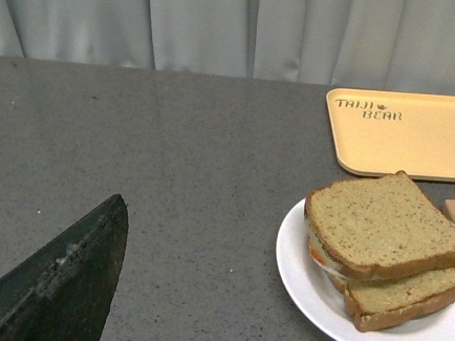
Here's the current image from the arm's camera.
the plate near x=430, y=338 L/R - Right
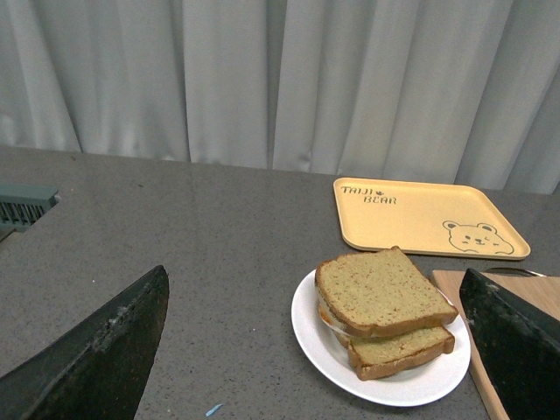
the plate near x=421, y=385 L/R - Right
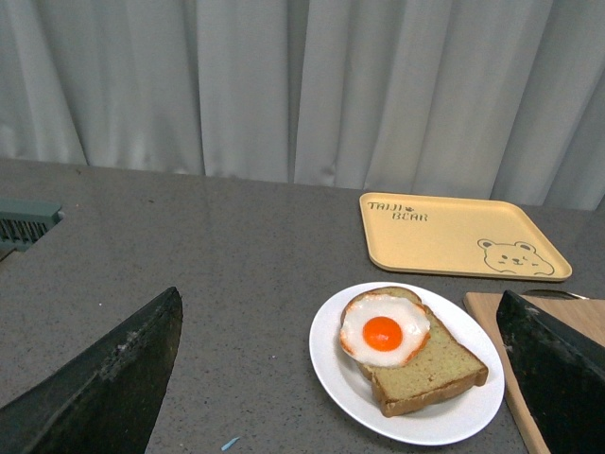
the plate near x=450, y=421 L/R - Right
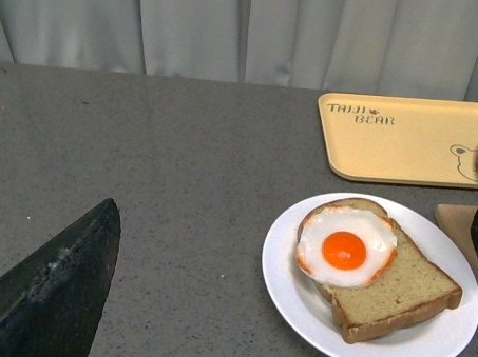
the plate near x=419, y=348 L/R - Right
